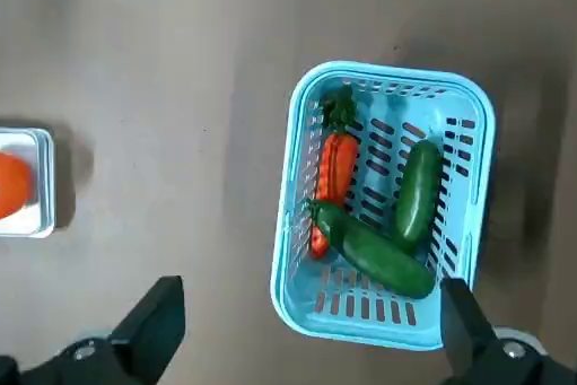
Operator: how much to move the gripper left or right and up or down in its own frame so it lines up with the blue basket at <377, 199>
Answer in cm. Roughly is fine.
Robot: 6 centimeters to the right; 9 centimeters down.
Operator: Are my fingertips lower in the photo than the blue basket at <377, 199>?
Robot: Yes.
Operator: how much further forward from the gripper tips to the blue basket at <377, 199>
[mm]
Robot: 416 millimeters.
